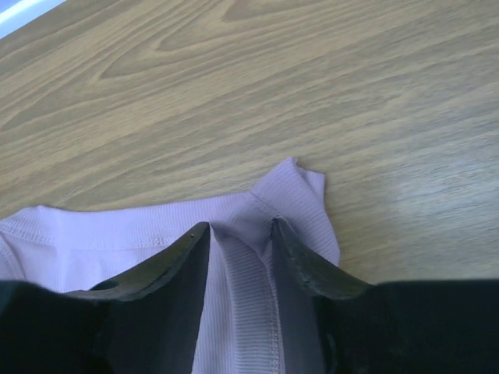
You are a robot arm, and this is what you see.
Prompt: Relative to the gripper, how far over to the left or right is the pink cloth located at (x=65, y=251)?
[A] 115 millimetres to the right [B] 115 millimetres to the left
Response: [B] 115 millimetres to the left

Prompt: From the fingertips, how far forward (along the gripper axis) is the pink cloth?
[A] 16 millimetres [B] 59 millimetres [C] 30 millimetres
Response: [A] 16 millimetres

